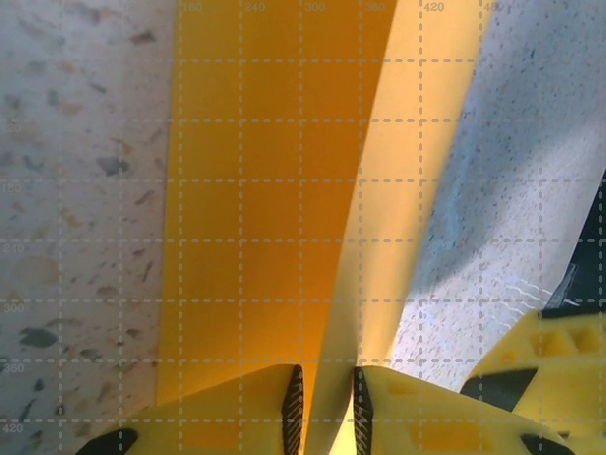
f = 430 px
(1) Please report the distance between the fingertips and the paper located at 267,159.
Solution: about 5.3 centimeters
